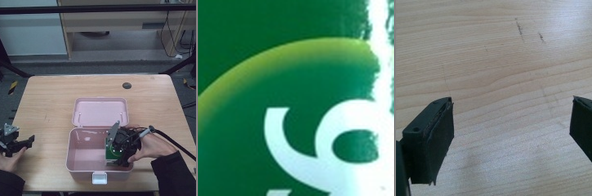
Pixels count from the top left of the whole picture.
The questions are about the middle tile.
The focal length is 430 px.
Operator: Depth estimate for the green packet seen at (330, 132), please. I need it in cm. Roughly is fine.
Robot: 6 centimetres
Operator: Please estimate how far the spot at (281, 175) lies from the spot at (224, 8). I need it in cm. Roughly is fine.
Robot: 3 centimetres
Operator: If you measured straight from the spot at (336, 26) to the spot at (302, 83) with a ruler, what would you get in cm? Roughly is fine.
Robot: 1 centimetre
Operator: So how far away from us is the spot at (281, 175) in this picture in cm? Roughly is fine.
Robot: 6 centimetres
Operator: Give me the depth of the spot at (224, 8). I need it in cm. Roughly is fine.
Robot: 7 centimetres
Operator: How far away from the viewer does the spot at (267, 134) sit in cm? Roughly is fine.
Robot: 6 centimetres
